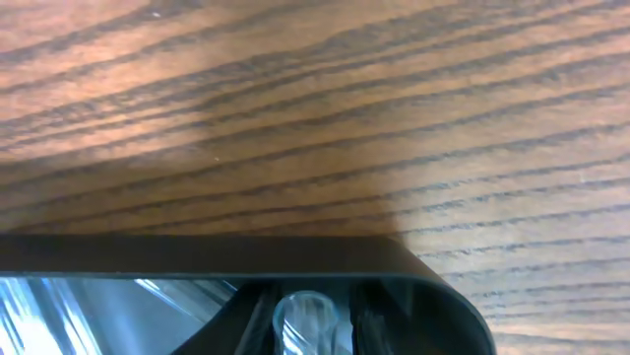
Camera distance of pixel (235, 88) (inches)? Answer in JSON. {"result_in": 4.3}
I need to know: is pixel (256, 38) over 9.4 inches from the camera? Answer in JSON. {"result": false}
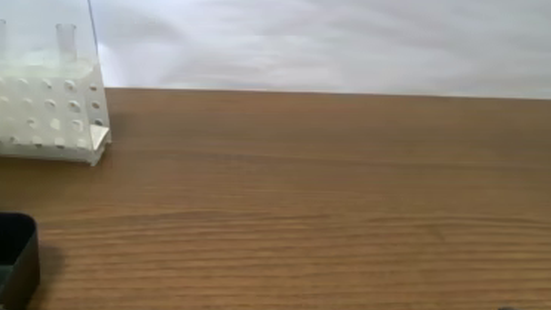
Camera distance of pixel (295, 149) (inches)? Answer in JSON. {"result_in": 20.1}
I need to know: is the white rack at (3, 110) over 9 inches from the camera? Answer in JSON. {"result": true}
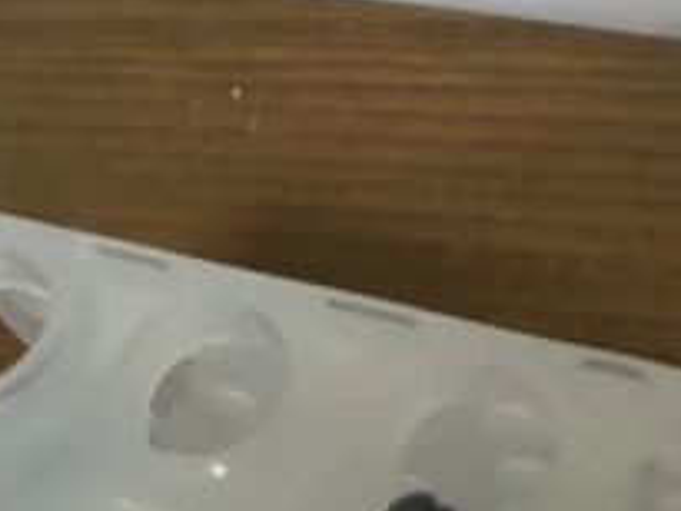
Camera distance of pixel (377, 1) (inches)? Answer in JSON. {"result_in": 11.5}
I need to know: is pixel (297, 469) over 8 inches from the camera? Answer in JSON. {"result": false}
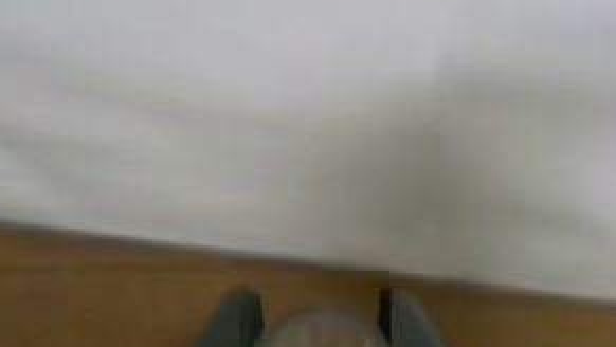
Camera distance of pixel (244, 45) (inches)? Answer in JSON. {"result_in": 13.0}
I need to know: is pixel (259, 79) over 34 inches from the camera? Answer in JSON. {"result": false}
